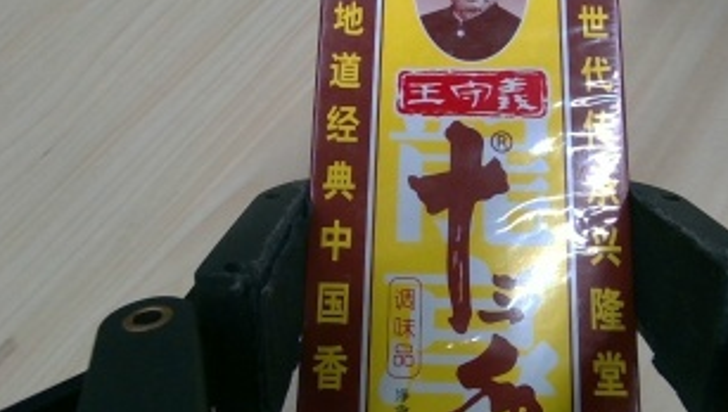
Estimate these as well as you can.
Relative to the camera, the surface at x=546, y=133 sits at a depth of 8 centimetres.
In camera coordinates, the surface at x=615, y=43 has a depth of 8 centimetres.
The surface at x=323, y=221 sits 8 centimetres from the camera.
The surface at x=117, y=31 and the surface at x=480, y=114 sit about 23 centimetres from each other.
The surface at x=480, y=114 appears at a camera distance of 8 centimetres.
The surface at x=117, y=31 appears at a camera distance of 25 centimetres.
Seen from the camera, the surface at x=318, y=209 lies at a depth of 8 centimetres.
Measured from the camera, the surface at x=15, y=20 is 27 centimetres away.
